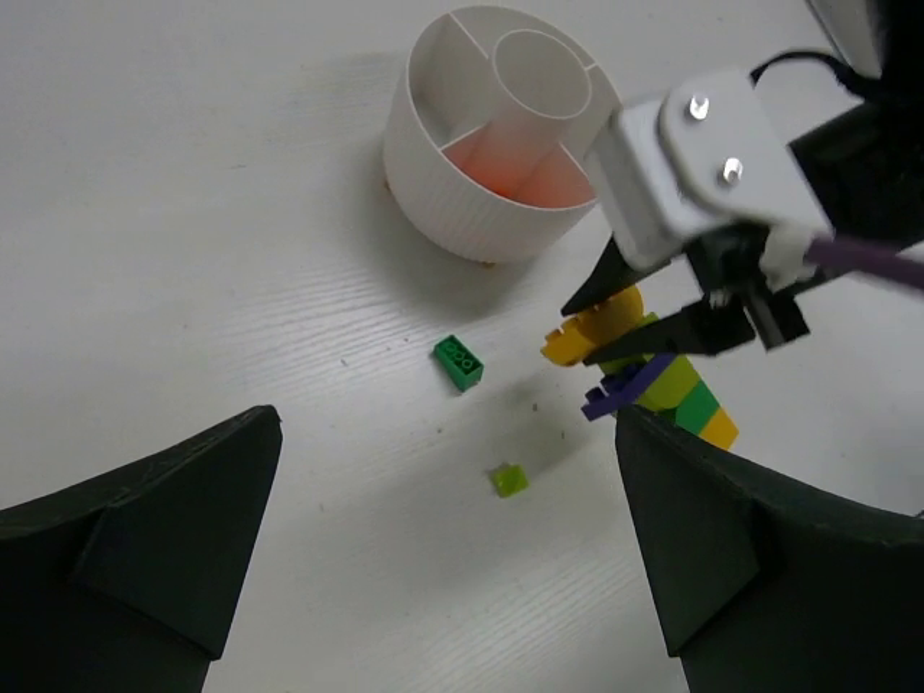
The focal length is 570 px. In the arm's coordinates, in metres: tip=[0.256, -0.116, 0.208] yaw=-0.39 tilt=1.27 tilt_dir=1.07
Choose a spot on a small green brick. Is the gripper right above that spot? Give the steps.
Small green brick: pixel (451, 352)
Where the gripper would land: (344, 497)
Offset right in the image ≈ 0.060 m
Offset up in the image ≈ 0.093 m
Image right, in the arm's axes = (cos(yaw), sin(yaw)) = (cos(-0.39), sin(-0.39)) = (0.925, -0.380)
Image up, in the arm's axes = (-sin(yaw), cos(yaw)) = (0.380, 0.925)
Move = offset right * image right + offset up * image up = 0.060 * (0.925, -0.380) + 0.093 * (0.380, 0.925) = (0.091, 0.063) m
Goal = tip + move = (0.256, -0.116) + (0.091, 0.063) = (0.347, -0.053) m
Distance to move = sqrt(0.091^2 + 0.063^2) = 0.111 m
Lined up (within 0.02 m)? 0.111 >= 0.02, so no
